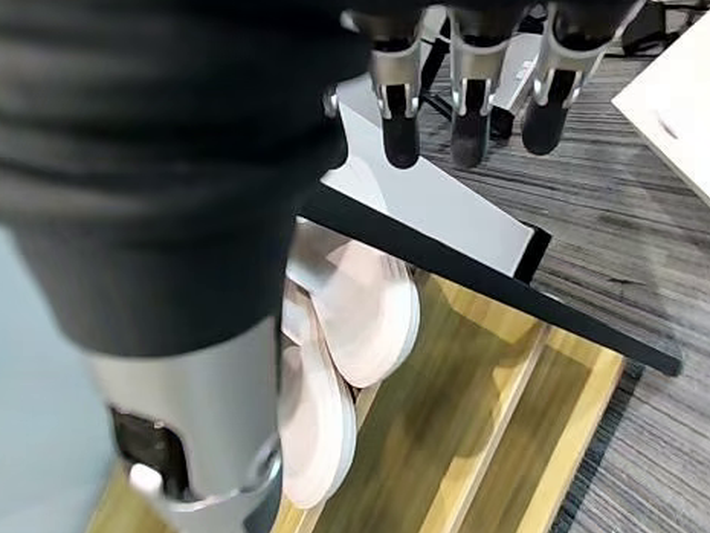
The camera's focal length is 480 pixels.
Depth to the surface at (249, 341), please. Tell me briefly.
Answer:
Its depth is about 0.070m.
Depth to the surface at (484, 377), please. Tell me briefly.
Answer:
Its depth is about 0.528m.
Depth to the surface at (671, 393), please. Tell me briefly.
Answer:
Its depth is about 0.627m.
